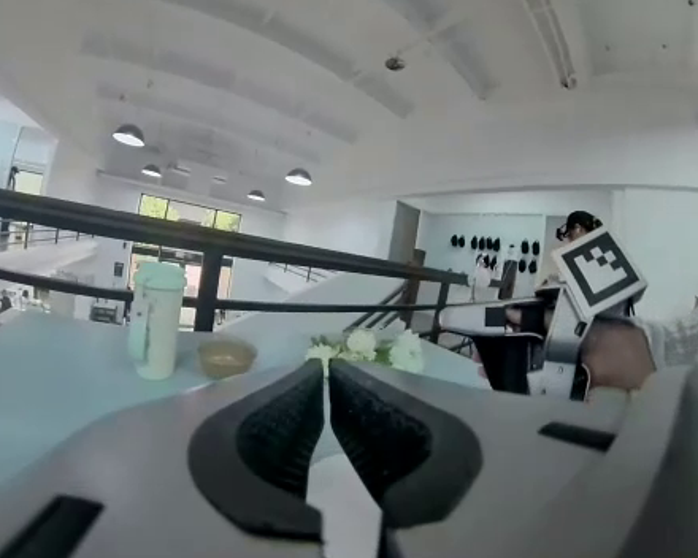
**Question:** is the camera less than 70 cm away from the tumbler at pixel (156, 316)
If something is missing from the image, reply "can't see it".
**Answer:** Yes.

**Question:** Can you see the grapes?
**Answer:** No.

